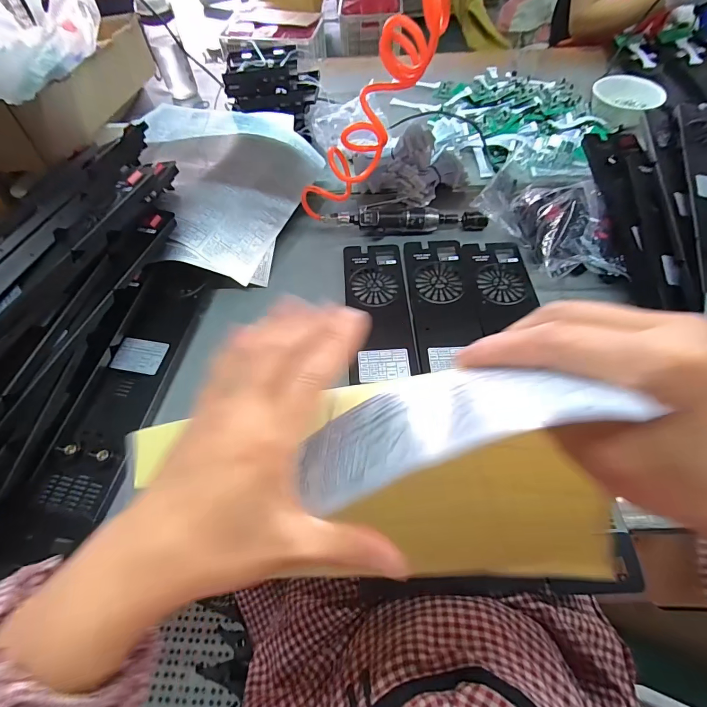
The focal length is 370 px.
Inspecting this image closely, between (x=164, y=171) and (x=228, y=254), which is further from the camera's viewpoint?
(x=228, y=254)

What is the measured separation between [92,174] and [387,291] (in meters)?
0.459

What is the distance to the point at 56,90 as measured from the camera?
598 millimetres

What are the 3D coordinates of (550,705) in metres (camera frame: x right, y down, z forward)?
(0.166, 0.296, 0.310)

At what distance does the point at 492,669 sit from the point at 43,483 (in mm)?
516

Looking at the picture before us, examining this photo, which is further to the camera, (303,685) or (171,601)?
(303,685)

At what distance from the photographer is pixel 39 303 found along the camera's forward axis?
1.447 ft

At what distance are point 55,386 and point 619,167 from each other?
0.899 m

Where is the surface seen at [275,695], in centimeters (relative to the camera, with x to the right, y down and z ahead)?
(-8.3, 36.3, 39.0)

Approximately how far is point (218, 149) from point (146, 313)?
33.8 cm

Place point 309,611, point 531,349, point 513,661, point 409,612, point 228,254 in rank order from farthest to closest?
point 228,254
point 309,611
point 409,612
point 513,661
point 531,349

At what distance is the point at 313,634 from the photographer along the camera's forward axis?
1.398ft

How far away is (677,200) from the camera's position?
55.1 cm

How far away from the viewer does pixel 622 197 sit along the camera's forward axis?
0.595 meters

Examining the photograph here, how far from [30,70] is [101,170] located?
0.962 ft

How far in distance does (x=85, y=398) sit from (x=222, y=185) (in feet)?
1.274

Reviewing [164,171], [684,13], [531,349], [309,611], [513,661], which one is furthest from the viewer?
[684,13]

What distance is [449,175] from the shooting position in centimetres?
71.2

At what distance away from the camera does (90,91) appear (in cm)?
68.0

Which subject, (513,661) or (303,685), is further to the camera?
(303,685)

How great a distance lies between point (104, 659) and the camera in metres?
0.163

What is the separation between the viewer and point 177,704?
907 millimetres

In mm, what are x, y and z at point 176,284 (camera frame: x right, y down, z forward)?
(-275, -107, 574)
